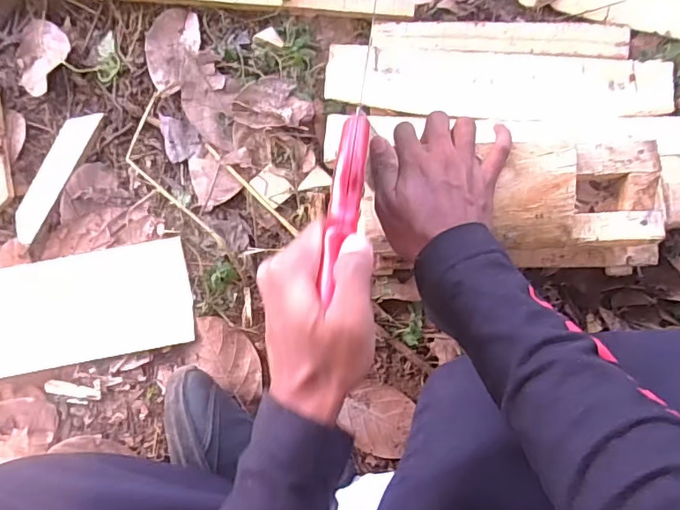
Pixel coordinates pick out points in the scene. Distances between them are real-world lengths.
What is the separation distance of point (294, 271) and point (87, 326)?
358 mm

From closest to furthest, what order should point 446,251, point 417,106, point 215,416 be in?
point 446,251, point 215,416, point 417,106

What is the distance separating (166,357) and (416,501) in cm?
28.8

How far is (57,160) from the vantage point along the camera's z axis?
1.784ft

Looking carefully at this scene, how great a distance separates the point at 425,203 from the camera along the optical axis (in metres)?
0.387

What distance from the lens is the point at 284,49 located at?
1.779 feet

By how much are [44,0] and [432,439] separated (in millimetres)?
602

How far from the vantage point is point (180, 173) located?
0.549m

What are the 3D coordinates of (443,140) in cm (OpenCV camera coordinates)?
(8.4, -9.3, 41.8)

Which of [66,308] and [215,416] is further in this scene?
[66,308]

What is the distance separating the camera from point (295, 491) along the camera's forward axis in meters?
0.290

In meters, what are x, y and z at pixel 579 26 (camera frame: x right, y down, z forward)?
(0.245, -0.233, 0.529)

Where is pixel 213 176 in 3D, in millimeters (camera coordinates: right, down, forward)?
(-132, -82, 542)

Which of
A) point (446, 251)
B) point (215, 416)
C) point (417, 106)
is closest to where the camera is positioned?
point (446, 251)

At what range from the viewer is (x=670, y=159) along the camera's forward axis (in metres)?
0.500

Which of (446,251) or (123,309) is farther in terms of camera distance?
(123,309)

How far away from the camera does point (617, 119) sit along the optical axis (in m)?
0.517

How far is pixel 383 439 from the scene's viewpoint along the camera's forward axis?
0.528 metres

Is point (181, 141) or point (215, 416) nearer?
point (215, 416)

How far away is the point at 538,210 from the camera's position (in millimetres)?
431

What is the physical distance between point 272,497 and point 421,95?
0.399m

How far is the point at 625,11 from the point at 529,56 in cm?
11.2

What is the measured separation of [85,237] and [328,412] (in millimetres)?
379
